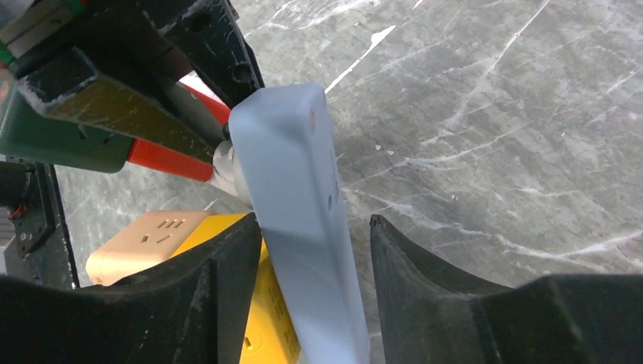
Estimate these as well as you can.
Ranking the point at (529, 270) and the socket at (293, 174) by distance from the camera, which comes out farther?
That's the point at (529, 270).
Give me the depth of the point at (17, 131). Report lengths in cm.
It's 15.0 centimeters away.
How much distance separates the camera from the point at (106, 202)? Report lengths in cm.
Roughly 38.5 centimeters.
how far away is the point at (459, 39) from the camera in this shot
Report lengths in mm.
The camera is 231 millimeters from the point at (459, 39).
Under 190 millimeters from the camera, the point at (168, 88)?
yes
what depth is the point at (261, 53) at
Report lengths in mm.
Close to 316 millimeters.
